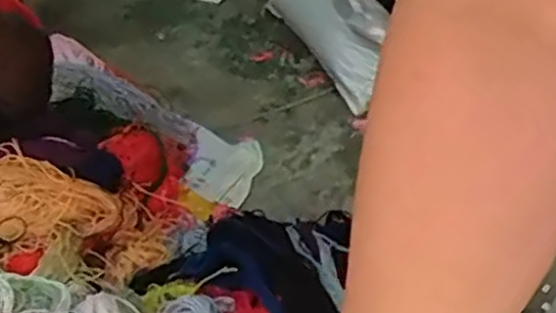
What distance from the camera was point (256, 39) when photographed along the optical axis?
1.88 metres

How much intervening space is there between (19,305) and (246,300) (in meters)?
0.16

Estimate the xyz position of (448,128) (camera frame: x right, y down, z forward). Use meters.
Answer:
(0.064, -0.010, 0.289)

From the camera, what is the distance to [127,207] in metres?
0.60

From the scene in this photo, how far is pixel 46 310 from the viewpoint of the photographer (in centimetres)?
49.6

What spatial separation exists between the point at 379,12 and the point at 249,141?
14.68 inches

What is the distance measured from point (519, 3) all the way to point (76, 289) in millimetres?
374

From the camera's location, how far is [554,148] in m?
0.30

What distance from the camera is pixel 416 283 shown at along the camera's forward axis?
0.974ft

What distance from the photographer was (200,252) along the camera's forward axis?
22.33 inches

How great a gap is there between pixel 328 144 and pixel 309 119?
0.10 metres

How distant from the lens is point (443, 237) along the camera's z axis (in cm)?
29.5

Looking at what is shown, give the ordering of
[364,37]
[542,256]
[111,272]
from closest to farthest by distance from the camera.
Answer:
[542,256] → [111,272] → [364,37]

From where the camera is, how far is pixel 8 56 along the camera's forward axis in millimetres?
539

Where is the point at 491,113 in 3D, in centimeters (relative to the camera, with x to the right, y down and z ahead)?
(8.0, -1.6, 28.9)

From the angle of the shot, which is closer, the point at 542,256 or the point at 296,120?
the point at 542,256

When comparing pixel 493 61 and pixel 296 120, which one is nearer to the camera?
pixel 493 61

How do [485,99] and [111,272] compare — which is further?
[111,272]

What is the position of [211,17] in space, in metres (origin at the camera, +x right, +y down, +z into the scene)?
(-0.179, -0.364, 1.950)

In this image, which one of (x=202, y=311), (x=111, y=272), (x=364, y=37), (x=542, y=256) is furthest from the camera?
(x=364, y=37)

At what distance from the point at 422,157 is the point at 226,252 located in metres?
0.28

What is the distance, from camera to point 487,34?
28.1 cm

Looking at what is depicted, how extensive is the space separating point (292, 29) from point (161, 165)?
1317mm
